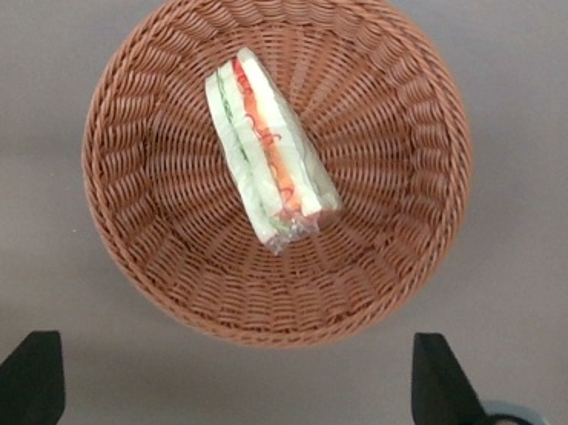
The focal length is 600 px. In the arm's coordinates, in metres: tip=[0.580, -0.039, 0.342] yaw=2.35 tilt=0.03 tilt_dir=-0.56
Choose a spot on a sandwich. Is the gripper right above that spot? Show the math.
Sandwich: pixel (287, 192)
Spot straight below the gripper: (277, 169)
Offset right in the picture ≈ 0.007 m
Offset up in the picture ≈ -0.013 m
Picture right, in the arm's axes = (cos(yaw), sin(yaw)) = (cos(2.35), sin(2.35)) = (-0.703, 0.711)
Picture up, in the arm's axes = (-sin(yaw), cos(yaw)) = (-0.711, -0.703)
Move = offset right × picture right + offset up × picture up = 0.007 × (-0.703, 0.711) + (-0.013) × (-0.711, -0.703) = (0.004, 0.014) m
Target = tip + move = (0.580, -0.039) + (0.004, 0.014) = (0.584, -0.025) m
Distance to move = √(0.004² + 0.014²) = 0.015 m
Lined up (within 0.02 m)? 0.015 < 0.02, so yes
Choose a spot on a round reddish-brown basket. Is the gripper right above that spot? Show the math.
Round reddish-brown basket: pixel (369, 88)
Spot straight below the gripper: (277, 169)
Offset right in the picture ≈ 0.070 m
Offset up in the picture ≈ 0.046 m
Picture right, in the arm's axes = (cos(yaw), sin(yaw)) = (cos(2.35), sin(2.35)) = (-0.703, 0.711)
Picture up, in the arm's axes = (-sin(yaw), cos(yaw)) = (-0.711, -0.703)
Move = offset right × picture right + offset up × picture up = 0.070 × (-0.703, 0.711) + 0.046 × (-0.711, -0.703) = (-0.082, 0.017) m
Target = tip + move = (0.580, -0.039) + (-0.082, 0.017) = (0.498, -0.022) m
Distance to move = √((-0.082)² + 0.017²) = 0.084 m
Lined up (within 0.02 m)? 0.084 ≥ 0.02, so no
